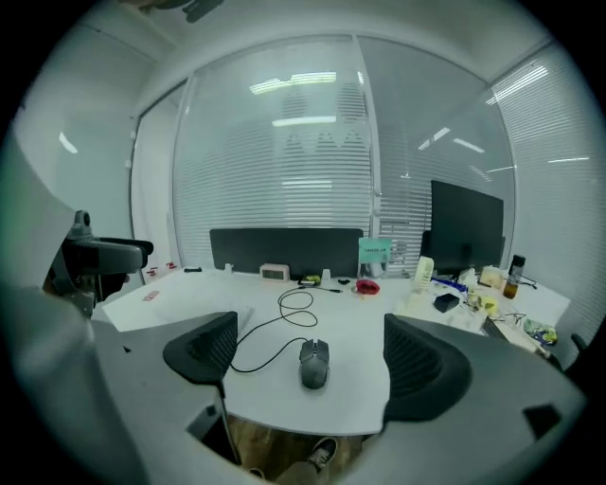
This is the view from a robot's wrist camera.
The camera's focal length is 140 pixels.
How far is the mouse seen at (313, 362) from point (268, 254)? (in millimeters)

557 mm

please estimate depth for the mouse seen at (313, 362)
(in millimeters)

239 mm

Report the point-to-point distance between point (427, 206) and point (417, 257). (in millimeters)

290 mm

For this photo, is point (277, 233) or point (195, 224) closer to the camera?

Point (277, 233)

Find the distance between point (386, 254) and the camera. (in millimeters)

652 mm

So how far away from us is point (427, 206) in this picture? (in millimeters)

633 mm

